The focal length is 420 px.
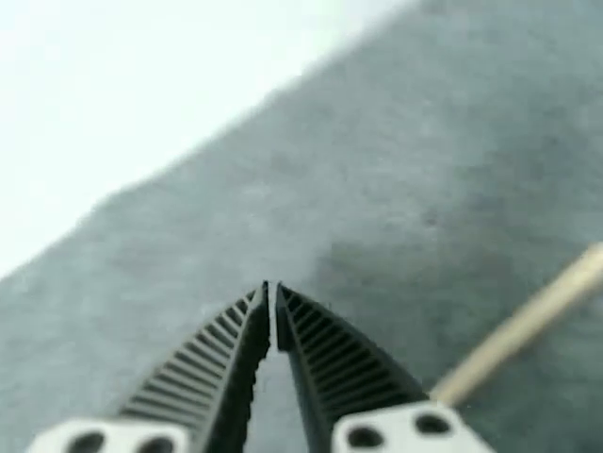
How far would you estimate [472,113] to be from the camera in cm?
16.5

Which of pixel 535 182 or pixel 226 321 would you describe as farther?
pixel 535 182

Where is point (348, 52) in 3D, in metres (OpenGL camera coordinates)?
(0.024, 0.086, -0.213)

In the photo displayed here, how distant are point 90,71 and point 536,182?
28.4 centimetres

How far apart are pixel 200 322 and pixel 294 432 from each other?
61 mm

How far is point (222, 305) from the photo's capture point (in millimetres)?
177

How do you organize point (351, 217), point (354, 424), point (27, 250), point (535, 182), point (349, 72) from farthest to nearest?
point (27, 250), point (349, 72), point (351, 217), point (535, 182), point (354, 424)

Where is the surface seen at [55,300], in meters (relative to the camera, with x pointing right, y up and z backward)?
(-0.130, -0.039, -0.227)

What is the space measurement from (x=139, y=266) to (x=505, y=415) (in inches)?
6.57

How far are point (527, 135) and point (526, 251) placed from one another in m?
0.04

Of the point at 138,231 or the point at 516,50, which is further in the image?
the point at 138,231

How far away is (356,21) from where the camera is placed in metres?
0.20

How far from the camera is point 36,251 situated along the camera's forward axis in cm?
24.9

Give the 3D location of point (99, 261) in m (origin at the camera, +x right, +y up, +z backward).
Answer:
(-0.105, -0.019, -0.225)

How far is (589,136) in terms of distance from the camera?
0.14 meters

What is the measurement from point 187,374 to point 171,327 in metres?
0.10

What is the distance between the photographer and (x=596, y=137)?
14.0 centimetres

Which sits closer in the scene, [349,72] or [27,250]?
[349,72]

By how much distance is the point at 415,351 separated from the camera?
0.14m

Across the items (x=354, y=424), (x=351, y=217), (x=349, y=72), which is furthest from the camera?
(x=349, y=72)

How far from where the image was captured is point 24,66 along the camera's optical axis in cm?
33.2

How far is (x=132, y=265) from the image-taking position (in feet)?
0.70
